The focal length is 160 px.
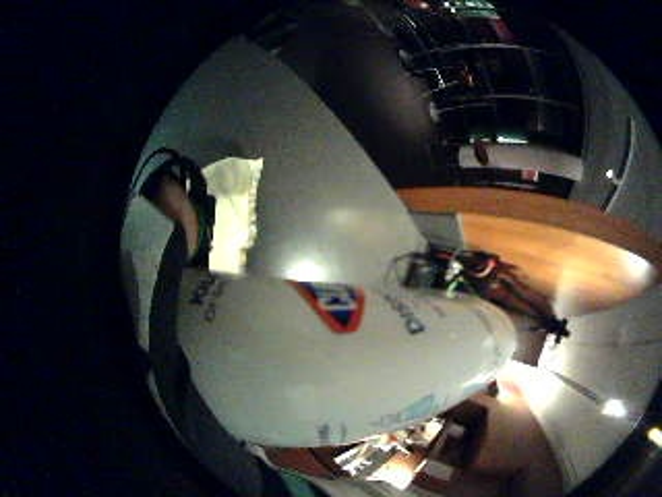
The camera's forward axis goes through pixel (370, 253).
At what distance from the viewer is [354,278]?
1.609ft

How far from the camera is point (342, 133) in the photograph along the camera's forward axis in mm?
353

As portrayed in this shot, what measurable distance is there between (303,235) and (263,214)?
10.3cm

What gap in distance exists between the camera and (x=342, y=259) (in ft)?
1.452

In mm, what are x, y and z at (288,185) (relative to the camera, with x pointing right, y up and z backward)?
(-180, 152, -303)

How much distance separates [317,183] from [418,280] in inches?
22.76

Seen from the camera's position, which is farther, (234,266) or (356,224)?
(356,224)

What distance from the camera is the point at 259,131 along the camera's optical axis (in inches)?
8.73

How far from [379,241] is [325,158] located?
12.12 inches

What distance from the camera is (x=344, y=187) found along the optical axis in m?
0.401

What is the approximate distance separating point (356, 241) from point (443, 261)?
1.694 feet

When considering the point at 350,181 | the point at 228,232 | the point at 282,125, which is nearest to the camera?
the point at 228,232

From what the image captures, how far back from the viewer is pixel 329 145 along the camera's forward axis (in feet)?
1.122

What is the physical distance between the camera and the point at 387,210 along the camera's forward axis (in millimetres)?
532

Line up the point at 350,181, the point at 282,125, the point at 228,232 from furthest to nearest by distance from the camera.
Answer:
1. the point at 350,181
2. the point at 282,125
3. the point at 228,232

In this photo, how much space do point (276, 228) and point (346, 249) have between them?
0.659 ft

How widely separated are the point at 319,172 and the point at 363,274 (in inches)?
12.95

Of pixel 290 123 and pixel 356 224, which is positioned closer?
pixel 290 123

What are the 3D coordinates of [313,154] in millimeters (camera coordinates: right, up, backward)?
(-136, 239, -321)

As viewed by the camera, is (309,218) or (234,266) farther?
(309,218)

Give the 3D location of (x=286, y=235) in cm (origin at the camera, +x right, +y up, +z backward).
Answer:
(-18.8, 4.3, -32.4)

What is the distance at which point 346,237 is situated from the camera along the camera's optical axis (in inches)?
17.27

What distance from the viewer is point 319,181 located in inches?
13.78
